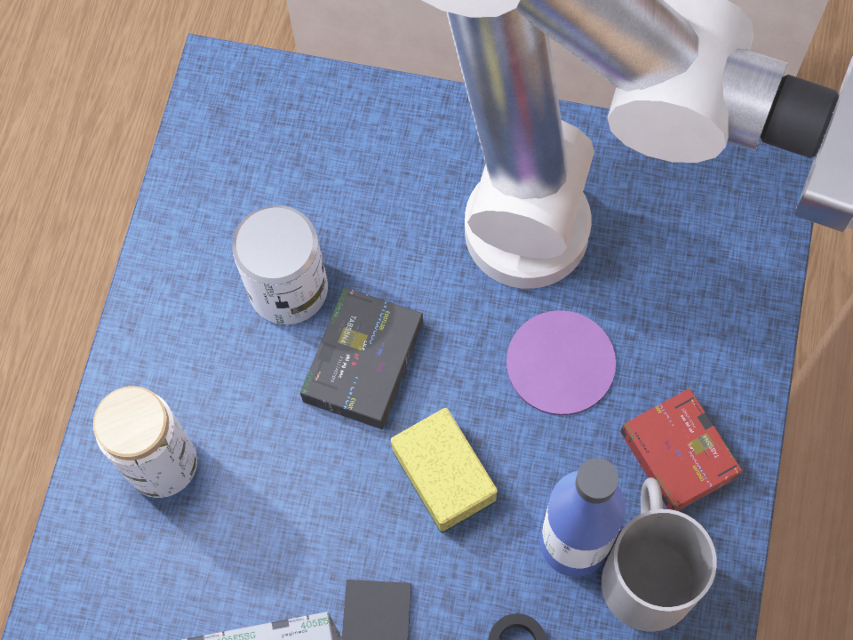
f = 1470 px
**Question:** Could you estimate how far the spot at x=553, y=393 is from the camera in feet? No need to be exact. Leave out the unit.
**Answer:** 4

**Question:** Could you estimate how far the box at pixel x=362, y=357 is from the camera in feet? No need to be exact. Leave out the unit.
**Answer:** 4

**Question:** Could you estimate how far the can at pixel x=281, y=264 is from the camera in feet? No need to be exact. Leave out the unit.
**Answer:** 4

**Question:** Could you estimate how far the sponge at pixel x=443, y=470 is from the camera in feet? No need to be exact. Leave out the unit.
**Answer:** 4

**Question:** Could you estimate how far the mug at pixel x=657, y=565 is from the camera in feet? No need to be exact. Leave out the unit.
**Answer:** 4

